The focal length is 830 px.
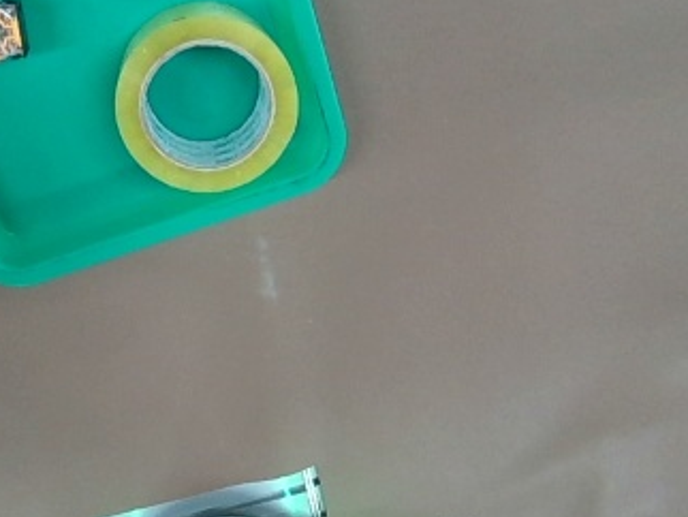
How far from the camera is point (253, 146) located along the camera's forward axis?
0.515 meters

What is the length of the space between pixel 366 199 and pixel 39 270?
0.231m

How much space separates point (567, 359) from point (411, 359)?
134mm

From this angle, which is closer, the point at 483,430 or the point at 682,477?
the point at 483,430

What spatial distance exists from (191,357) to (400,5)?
29.3cm

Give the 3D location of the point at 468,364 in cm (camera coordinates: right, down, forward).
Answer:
(9.8, 8.4, 68.1)

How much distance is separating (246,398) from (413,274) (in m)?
0.160

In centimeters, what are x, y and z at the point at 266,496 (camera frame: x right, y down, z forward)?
(-6.6, 19.8, 69.2)

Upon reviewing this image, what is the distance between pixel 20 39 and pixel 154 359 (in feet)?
0.848

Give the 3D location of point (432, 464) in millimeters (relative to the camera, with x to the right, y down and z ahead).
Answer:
(73, 174, 719)

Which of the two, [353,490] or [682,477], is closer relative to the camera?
[353,490]

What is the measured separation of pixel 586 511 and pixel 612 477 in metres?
0.041

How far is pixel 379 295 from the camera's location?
24.91 inches

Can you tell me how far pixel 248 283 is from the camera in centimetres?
60.2

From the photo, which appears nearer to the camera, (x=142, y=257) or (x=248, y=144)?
(x=248, y=144)

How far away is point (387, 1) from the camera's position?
0.537 m

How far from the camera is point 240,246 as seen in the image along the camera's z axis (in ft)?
1.926

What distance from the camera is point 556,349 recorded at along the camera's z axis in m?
0.695

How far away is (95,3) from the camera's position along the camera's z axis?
19.26 inches

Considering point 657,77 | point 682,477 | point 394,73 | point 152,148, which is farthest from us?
point 682,477

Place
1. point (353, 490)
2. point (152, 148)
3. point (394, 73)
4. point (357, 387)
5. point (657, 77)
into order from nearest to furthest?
point (152, 148), point (394, 73), point (657, 77), point (357, 387), point (353, 490)

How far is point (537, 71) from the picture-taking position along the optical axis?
0.585 metres

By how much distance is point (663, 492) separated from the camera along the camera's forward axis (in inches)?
31.43
